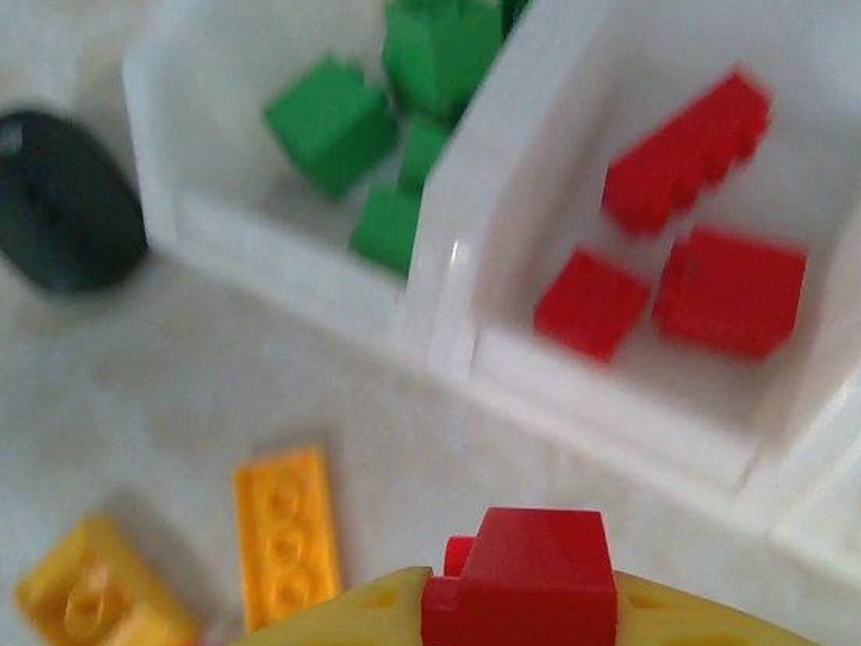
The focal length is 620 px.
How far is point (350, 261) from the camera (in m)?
0.21
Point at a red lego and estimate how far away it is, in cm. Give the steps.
Pixel: (660, 177)
Endpoints: (611, 216), (766, 92)
Apparent size = sqrt((766 - 611)^2 + (216 - 92)^2) = 198 px
Actual size ≈ 6.9 cm
Distance = focal length * actual size / apparent size = 620 * 6.9 / 198 = 21.6 cm
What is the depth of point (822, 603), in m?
0.21
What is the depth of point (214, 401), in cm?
24.3
